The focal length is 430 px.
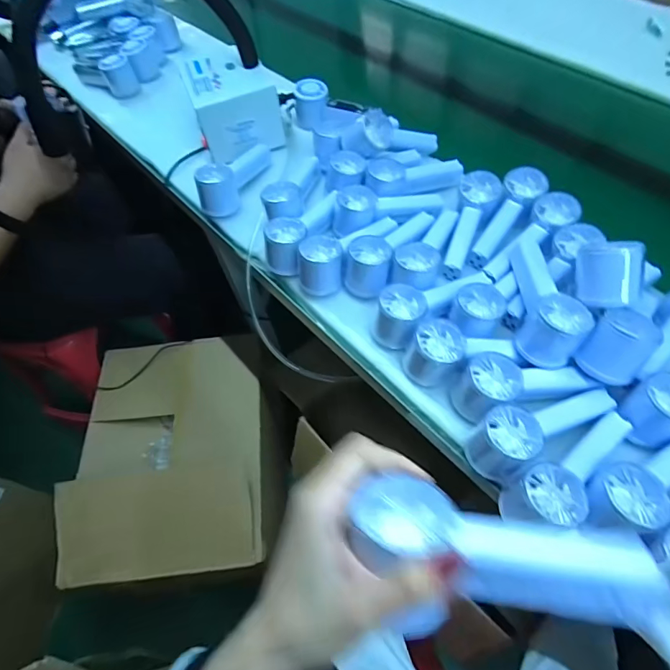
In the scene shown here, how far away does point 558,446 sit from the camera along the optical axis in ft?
1.291

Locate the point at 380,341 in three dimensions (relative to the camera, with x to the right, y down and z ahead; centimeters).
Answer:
(5.4, 0.8, 50.9)

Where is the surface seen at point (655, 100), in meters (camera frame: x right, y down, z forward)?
(0.603, -0.441, 0.802)

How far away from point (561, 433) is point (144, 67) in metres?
0.970

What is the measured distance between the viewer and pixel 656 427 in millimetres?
399

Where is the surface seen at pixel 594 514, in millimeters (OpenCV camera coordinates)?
(217, 150, 357)

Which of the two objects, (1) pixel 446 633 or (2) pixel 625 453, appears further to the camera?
(1) pixel 446 633

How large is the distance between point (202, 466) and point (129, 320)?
431mm

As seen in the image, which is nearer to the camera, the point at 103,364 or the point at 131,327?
the point at 103,364

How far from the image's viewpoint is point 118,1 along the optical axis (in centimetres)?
91.0

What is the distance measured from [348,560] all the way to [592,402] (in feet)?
1.106

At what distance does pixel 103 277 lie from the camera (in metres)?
1.007

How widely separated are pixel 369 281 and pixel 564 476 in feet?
0.976

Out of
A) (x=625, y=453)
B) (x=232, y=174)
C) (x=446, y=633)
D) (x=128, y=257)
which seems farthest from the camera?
(x=128, y=257)

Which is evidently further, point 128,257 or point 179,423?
point 128,257

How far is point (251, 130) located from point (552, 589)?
689mm

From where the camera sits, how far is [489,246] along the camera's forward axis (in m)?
0.552

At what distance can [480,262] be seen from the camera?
1.797 feet

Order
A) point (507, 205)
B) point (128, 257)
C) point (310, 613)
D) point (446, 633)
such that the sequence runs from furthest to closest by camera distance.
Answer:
point (128, 257)
point (446, 633)
point (507, 205)
point (310, 613)

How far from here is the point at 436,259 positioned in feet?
1.677

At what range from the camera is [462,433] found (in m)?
0.454

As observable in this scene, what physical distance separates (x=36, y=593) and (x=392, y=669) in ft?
2.633

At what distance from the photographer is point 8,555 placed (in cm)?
83.6
